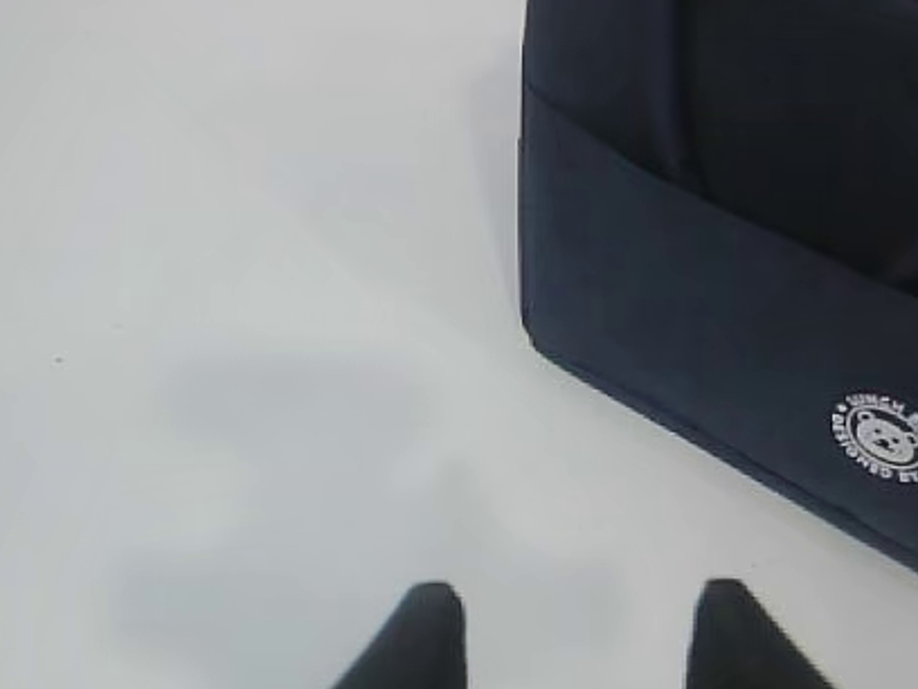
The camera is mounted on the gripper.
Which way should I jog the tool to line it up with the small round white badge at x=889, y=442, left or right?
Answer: I'd say right.
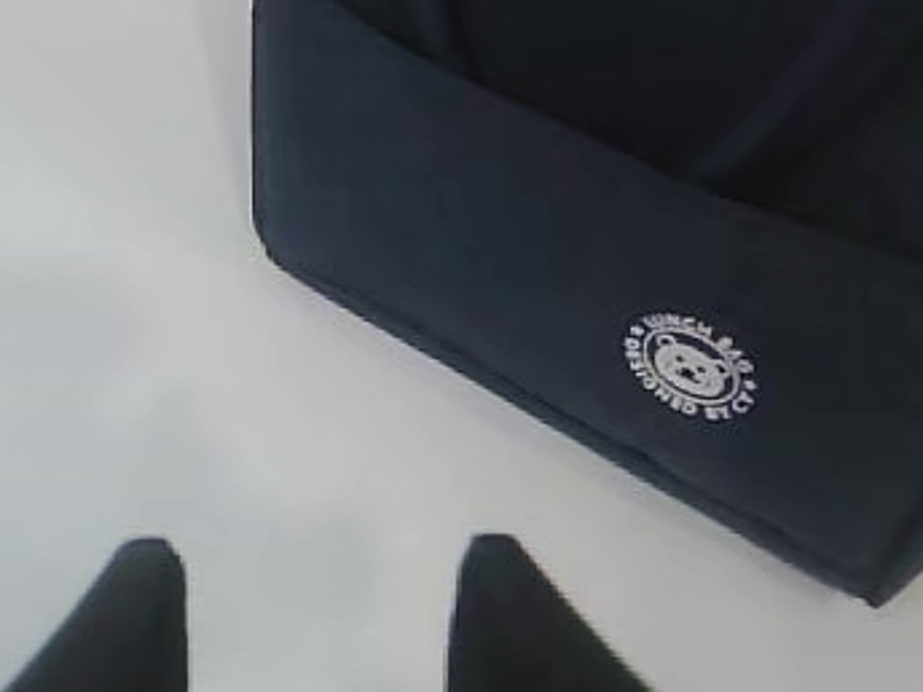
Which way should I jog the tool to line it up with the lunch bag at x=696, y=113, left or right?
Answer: I'd say right.
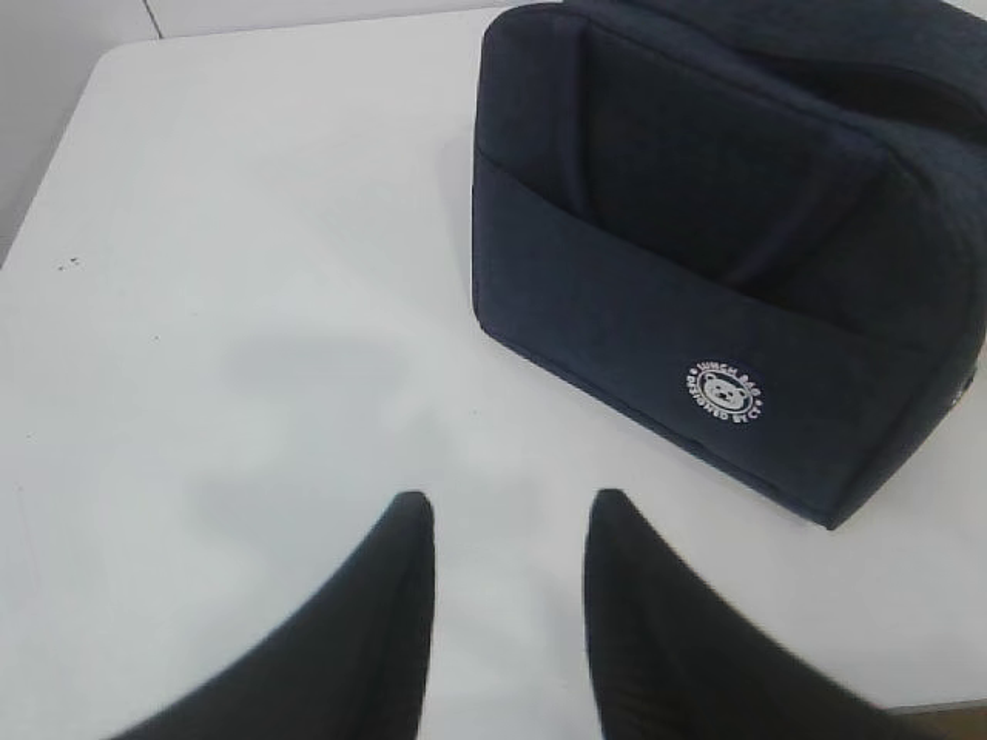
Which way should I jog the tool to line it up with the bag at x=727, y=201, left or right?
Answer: I'd say right.
